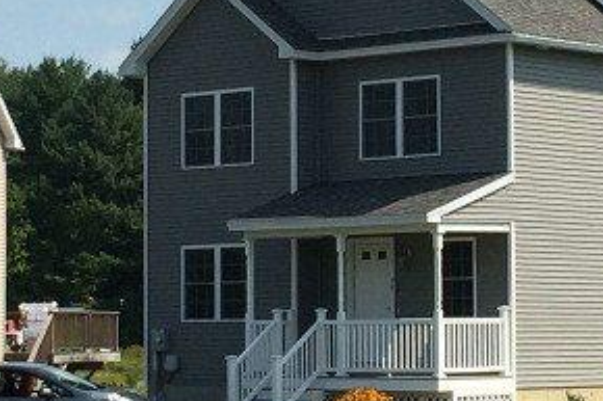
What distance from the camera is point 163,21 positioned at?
1690 inches

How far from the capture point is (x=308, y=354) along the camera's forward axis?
39.0 metres

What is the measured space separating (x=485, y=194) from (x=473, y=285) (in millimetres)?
2050

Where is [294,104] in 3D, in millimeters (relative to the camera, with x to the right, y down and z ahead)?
(-136, -1783, 41247)

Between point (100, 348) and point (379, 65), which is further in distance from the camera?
point (100, 348)

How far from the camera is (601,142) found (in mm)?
40545

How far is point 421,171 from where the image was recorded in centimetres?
4014

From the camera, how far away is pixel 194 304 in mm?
43007

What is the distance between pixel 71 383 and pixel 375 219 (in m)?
6.16

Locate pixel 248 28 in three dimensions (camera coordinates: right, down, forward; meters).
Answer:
(-1.01, -3.28, 42.06)

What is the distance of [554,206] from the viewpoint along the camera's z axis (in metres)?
39.5

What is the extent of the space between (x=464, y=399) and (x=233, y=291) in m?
6.42

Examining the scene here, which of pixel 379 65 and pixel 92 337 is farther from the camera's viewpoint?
pixel 92 337

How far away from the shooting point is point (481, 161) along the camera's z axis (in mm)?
39080

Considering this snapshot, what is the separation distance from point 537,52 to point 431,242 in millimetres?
3857

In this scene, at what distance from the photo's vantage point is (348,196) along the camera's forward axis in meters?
39.8

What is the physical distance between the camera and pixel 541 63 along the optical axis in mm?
39340

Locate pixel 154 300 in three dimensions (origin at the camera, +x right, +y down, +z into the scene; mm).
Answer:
(-2871, 1955, 43496)

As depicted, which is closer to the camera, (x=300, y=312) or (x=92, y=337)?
(x=300, y=312)

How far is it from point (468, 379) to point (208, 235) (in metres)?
7.19

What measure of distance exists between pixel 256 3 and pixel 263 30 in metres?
0.95
